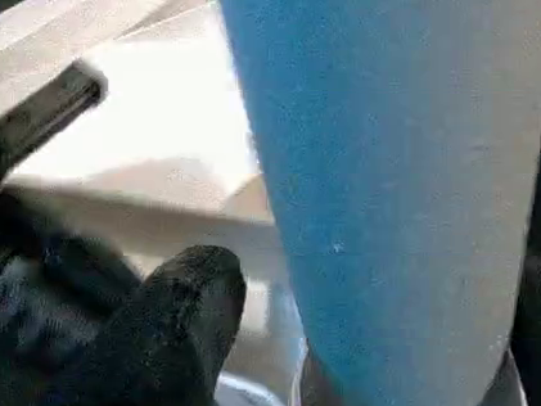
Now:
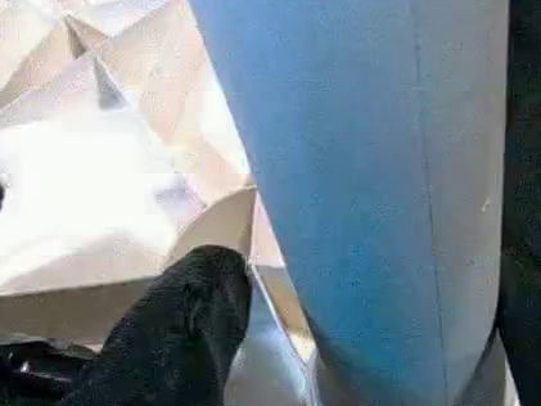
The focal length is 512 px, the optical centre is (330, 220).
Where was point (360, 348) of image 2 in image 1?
on the gripper
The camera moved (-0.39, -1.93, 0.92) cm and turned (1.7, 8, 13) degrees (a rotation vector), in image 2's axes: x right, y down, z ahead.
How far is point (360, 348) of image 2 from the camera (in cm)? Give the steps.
Same point in image 1: it moves with the camera, so can't triangulate
Depth ~ 8.2 cm
